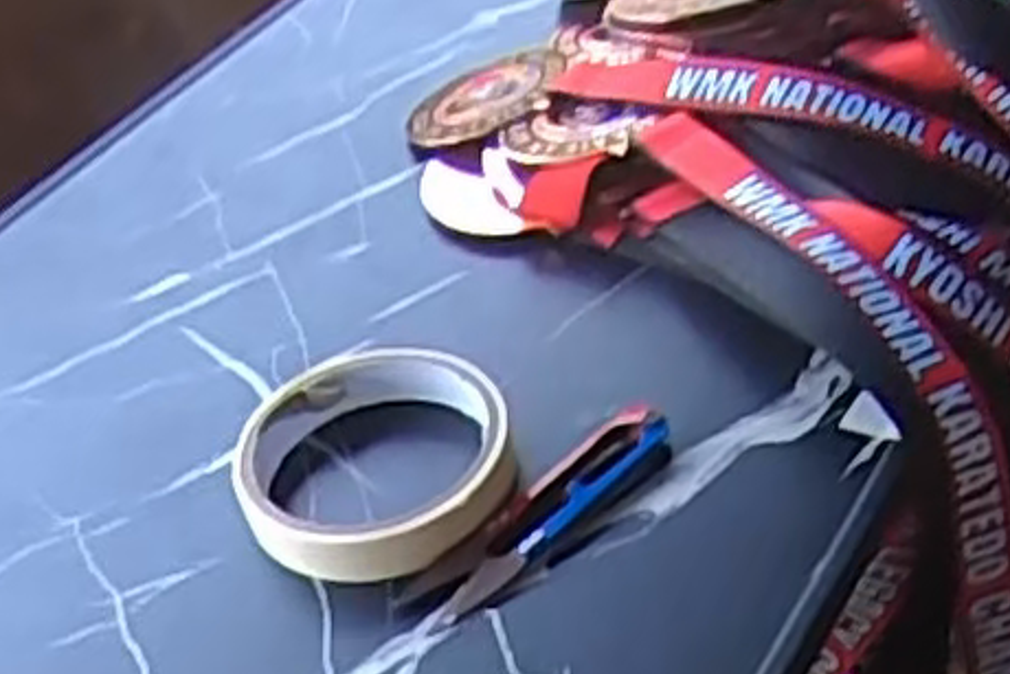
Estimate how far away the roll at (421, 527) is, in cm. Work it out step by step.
Edge pixels: (231, 466), (516, 466)
Actual span ≈ 9.1 cm
Apparent span = 516 − 231 = 285 px
Focal length ≈ 1470 px
Depth = focal length × actual span ÷ apparent span = 1470 × 9.1 ÷ 285 = 46.9 cm
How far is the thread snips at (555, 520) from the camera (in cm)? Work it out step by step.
Edge pixels: (440, 609), (668, 425)
Actual span ≈ 9.0 cm
Apparent span = √((668 − 440)² + (609 − 425)²) = 293 px
Depth = focal length × actual span ÷ apparent span = 1470 × 9.0 ÷ 293 = 45.2 cm
